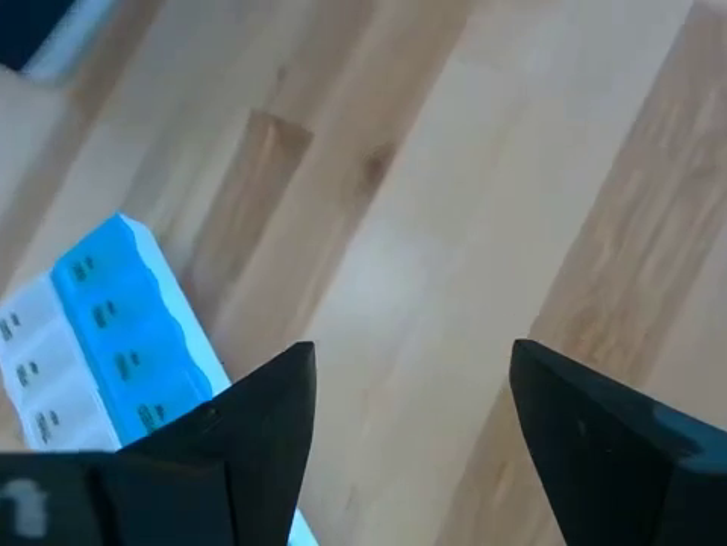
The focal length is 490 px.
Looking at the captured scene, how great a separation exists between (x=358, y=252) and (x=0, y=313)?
0.174 metres

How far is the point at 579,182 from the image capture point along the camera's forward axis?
0.679 feet

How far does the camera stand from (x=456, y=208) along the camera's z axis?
0.720 ft

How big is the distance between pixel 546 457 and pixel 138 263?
0.194 m

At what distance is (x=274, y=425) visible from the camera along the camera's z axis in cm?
7.5

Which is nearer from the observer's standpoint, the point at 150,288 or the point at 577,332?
the point at 577,332

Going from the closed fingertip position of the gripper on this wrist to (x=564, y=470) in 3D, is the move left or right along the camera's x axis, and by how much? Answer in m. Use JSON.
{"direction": "right", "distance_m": 0.022}

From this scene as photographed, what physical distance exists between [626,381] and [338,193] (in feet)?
0.487

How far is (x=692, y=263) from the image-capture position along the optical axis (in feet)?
0.622

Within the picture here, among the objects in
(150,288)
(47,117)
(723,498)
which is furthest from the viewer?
(47,117)

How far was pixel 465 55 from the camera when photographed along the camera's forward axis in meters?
0.232

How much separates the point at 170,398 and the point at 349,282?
0.297 feet

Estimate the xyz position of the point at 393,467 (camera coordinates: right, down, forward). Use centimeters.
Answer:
(1.3, 8.3, 20.7)

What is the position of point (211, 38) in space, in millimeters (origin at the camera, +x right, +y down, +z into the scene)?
(-85, -131, 275)

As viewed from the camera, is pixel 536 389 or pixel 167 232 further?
pixel 167 232

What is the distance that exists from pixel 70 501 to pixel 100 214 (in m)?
0.274

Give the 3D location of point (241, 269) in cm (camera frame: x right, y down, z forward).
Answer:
(-6.0, -0.2, 24.4)

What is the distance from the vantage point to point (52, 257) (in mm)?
278

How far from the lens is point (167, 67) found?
0.280 metres

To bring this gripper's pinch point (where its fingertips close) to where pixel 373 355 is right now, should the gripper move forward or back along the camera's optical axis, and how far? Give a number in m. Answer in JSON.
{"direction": "forward", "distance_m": 0.109}

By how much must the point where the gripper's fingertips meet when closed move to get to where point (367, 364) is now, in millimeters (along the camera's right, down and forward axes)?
(-11, 21, 109)

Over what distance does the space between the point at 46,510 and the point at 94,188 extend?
0.927 feet

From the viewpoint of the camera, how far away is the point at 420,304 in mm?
216

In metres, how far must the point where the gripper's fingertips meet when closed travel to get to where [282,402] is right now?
0.040

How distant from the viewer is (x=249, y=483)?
0.216ft

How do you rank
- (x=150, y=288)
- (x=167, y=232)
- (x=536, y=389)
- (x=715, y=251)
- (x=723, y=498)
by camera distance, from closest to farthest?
1. (x=723, y=498)
2. (x=536, y=389)
3. (x=715, y=251)
4. (x=150, y=288)
5. (x=167, y=232)

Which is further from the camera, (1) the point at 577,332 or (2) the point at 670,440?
(1) the point at 577,332
